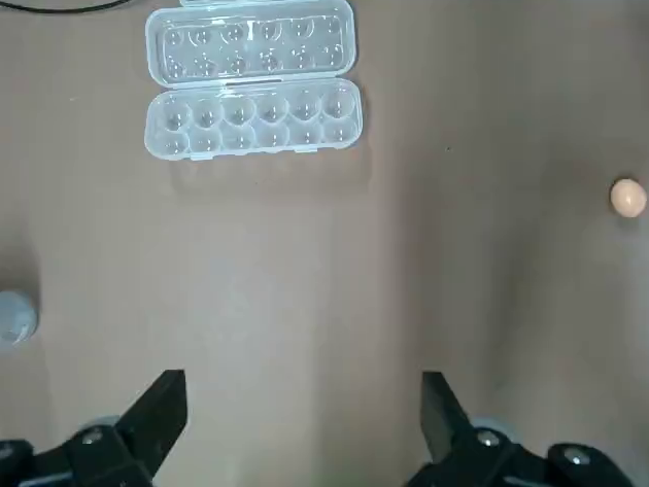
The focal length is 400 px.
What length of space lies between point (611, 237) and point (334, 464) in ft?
1.882

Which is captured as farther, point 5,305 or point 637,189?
point 5,305

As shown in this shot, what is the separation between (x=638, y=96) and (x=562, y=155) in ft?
0.452

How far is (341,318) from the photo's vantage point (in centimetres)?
63.3

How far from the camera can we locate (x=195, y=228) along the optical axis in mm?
625

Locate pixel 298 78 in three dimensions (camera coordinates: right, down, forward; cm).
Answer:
(-3.9, -24.6, 59.8)

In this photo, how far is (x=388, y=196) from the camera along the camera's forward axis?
2.019ft

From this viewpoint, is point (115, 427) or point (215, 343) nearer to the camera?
point (115, 427)

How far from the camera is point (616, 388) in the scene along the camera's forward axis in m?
0.631

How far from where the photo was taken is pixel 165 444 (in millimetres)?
120

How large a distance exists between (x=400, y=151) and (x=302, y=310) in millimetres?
289

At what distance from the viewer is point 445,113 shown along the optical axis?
0.602 m

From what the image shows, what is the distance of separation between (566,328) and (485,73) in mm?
417

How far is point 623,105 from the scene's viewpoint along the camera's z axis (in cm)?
59.5

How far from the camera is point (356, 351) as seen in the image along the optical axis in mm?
637

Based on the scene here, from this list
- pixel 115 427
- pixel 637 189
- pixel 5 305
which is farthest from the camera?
pixel 5 305

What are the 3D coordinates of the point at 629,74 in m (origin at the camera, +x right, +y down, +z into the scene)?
(0.455, -0.252, 0.591)

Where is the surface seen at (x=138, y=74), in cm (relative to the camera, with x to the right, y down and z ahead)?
(-28.1, -25.6, 60.5)

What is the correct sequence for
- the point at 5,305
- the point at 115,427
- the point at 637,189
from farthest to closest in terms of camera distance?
the point at 5,305, the point at 637,189, the point at 115,427

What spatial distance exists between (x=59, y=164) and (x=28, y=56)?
164mm

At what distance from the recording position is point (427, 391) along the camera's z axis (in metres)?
0.141

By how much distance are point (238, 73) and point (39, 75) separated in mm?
303

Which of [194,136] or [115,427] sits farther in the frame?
[194,136]
